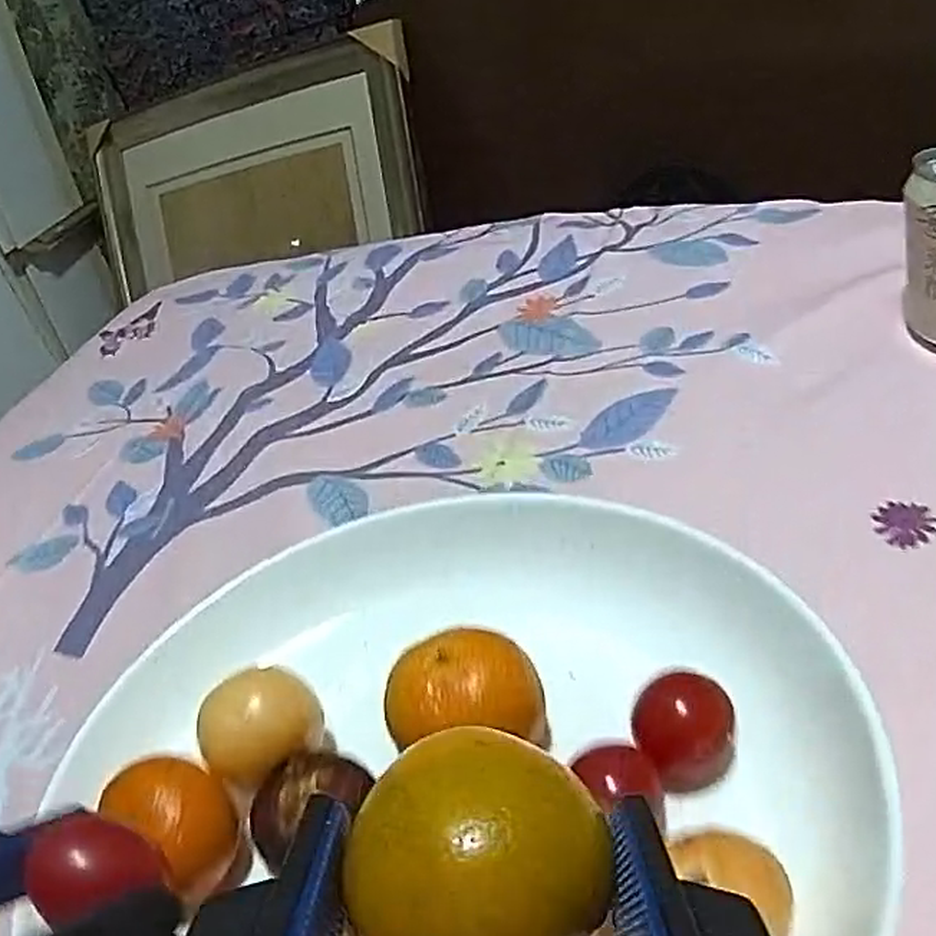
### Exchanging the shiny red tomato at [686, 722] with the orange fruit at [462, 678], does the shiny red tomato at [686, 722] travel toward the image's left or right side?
left

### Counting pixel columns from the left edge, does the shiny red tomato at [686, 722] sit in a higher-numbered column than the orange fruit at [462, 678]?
yes

